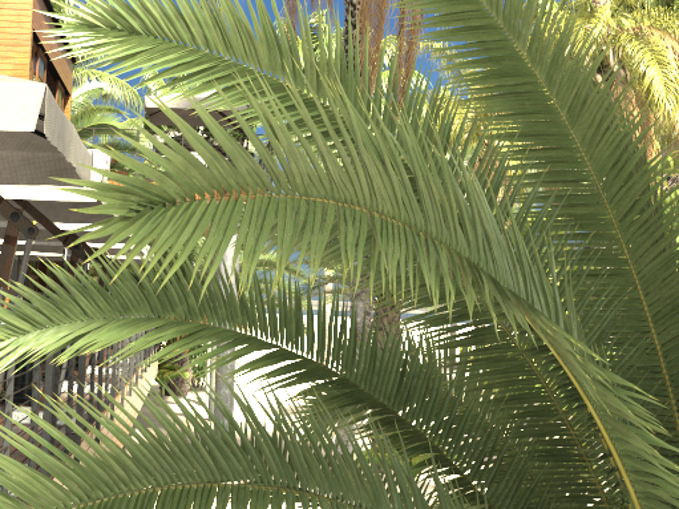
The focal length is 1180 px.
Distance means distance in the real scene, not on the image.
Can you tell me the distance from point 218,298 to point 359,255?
1748 millimetres

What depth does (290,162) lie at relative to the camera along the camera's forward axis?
2.22m

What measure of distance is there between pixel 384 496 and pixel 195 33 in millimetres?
1399

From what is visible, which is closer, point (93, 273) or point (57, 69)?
point (57, 69)

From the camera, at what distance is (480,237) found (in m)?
2.68

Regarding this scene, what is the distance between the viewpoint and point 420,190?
2.53m

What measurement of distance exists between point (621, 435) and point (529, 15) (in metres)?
1.67

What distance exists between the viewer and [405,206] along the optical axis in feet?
8.20

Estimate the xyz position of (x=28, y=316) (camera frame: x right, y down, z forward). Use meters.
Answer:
(-1.06, 0.22, 3.96)

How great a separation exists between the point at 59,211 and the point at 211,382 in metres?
17.7

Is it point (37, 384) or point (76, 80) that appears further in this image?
point (76, 80)

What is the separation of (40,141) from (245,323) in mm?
3639

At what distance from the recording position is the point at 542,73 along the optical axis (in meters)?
4.06

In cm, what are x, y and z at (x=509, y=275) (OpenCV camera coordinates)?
(39, 5, 277)

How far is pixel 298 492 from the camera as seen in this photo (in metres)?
2.88

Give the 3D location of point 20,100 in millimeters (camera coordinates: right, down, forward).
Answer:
(-1352, -652, 4872)

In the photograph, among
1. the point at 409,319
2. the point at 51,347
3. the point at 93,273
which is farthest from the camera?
the point at 93,273

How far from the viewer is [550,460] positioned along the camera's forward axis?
4001mm

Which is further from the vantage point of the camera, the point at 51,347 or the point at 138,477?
the point at 51,347

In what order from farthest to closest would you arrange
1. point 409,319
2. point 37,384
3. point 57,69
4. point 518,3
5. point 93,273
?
point 93,273, point 57,69, point 37,384, point 409,319, point 518,3

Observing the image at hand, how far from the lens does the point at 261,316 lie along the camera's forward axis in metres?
3.88

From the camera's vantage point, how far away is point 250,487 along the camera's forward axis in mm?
2830

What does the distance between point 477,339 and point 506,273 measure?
1520 millimetres
